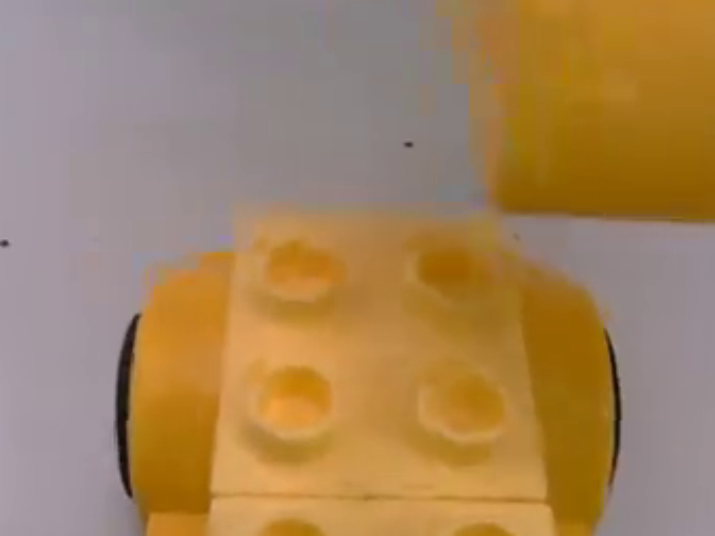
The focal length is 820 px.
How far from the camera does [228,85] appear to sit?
0.177 m

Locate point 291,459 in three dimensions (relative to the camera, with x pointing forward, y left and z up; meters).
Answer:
(0.078, 0.006, -0.018)

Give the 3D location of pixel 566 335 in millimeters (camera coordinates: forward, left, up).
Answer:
(97, -24, -8)

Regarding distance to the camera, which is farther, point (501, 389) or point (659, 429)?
point (659, 429)

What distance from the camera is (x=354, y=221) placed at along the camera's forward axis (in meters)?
0.099

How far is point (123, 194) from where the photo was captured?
155mm

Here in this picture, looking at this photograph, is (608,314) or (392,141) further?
(392,141)

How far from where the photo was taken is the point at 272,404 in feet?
0.271

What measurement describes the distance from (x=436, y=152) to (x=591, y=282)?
0.135ft

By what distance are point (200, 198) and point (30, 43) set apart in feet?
0.212

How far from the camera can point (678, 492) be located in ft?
0.394

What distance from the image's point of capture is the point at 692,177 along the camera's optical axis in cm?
6.0

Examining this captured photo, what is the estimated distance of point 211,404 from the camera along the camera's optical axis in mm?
91

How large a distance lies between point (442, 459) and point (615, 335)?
0.069 metres

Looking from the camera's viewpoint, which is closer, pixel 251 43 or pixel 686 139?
pixel 686 139

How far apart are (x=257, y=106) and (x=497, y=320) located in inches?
3.87

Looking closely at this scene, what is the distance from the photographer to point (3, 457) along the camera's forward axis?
0.118 meters

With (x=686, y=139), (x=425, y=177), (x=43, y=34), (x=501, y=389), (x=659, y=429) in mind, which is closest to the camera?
(x=686, y=139)

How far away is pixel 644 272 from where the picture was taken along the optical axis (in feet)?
0.483

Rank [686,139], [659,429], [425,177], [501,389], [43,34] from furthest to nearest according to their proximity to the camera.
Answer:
[43,34], [425,177], [659,429], [501,389], [686,139]

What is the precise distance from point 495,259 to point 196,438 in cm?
4.0

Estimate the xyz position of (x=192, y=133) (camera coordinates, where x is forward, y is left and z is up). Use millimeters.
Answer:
(166, 33, 27)

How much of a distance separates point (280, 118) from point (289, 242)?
0.081 metres
